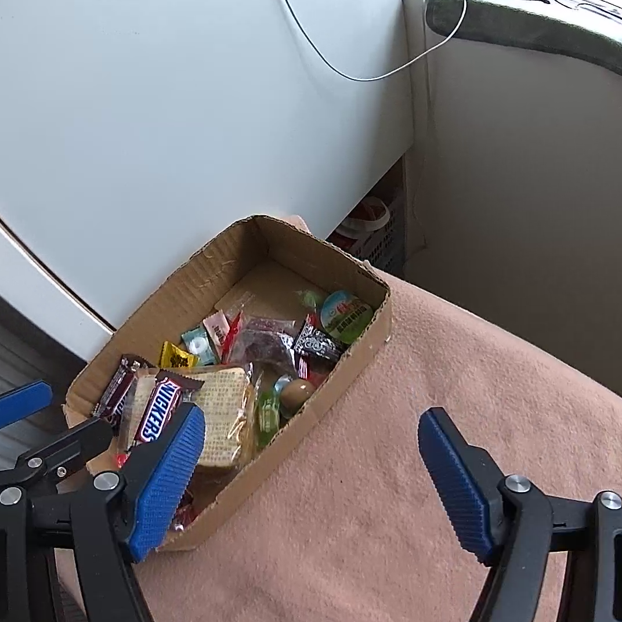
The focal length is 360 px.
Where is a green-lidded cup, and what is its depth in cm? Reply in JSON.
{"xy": [347, 311], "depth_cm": 33.4}
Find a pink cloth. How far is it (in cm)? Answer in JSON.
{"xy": [423, 531], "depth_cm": 23.6}
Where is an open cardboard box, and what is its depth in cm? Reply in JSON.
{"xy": [353, 357], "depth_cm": 28.5}
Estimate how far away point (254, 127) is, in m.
0.360
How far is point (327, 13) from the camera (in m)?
0.332
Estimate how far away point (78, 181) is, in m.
0.238
